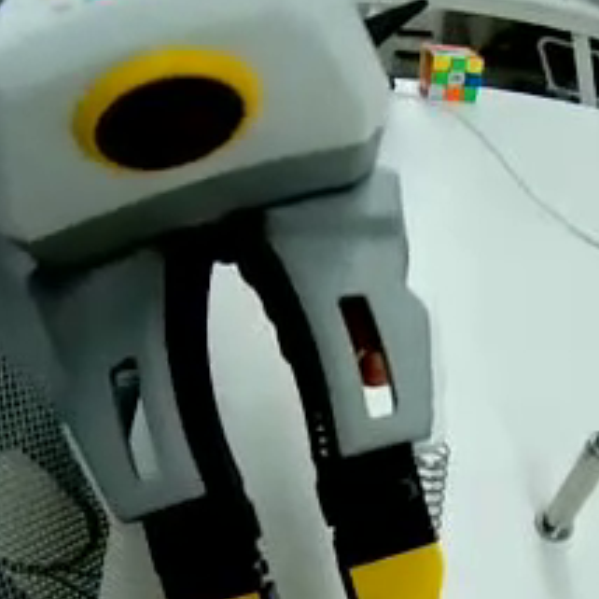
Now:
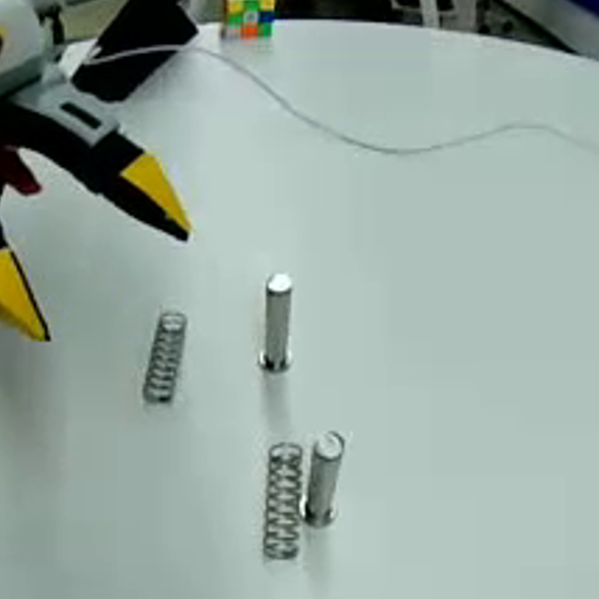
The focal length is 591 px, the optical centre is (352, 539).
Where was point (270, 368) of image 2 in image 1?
[547, 532]
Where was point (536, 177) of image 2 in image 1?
out of view
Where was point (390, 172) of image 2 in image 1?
out of view
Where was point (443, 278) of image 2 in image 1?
out of view
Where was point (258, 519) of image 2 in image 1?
out of view
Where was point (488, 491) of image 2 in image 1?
out of view
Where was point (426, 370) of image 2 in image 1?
out of view
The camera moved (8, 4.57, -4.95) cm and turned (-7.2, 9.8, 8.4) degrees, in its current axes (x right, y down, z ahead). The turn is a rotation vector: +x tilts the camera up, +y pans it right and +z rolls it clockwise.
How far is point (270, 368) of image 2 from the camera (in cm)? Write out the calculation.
In image 1: (547, 532)
Lens distortion: too large to triangulate
Depth by eye ≈ 29.5 cm
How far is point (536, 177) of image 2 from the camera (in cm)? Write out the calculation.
In image 1: out of view, so can't triangulate
Depth by eye ≈ 41.4 cm
